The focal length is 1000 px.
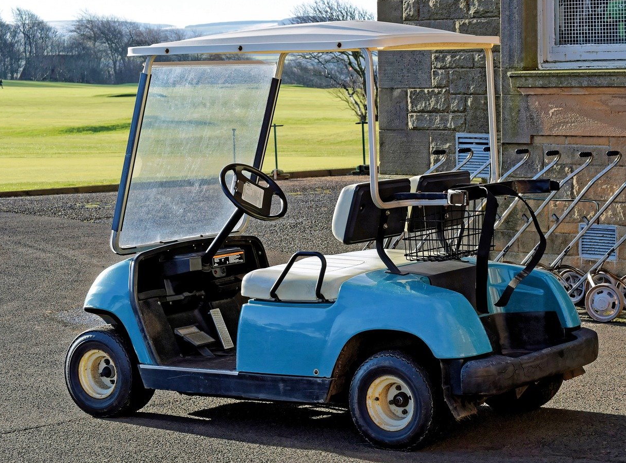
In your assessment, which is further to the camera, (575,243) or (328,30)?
(575,243)

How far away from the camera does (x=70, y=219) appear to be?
15390 millimetres

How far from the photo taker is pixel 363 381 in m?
4.81

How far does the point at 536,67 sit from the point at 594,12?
2.30 ft

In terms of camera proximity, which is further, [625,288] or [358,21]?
[625,288]

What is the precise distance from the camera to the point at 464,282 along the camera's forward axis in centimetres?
525

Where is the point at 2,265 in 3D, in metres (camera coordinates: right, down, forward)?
(-3.47, 0.38, 11.20)

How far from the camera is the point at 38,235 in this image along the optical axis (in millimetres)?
13546

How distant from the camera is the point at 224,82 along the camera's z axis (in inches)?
235

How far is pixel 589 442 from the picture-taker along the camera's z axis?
4877mm

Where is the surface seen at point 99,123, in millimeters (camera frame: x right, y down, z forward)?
(-11599, -5897, 54511)

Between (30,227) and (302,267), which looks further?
(30,227)

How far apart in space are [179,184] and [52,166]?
2390cm

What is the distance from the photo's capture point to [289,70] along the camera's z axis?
78.6m

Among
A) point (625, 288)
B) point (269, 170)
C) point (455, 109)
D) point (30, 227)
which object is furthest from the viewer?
point (269, 170)

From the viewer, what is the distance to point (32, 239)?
519 inches

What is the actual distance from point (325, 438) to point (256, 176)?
1.57 metres

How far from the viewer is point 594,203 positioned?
9035 millimetres

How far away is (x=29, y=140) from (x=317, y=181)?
26.0m

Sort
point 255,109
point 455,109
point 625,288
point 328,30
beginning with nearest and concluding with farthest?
point 328,30, point 255,109, point 625,288, point 455,109

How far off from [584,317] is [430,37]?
12.1ft

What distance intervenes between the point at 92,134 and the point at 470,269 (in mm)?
45362

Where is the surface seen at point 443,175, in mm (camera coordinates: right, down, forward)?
(700, -301, 5386)
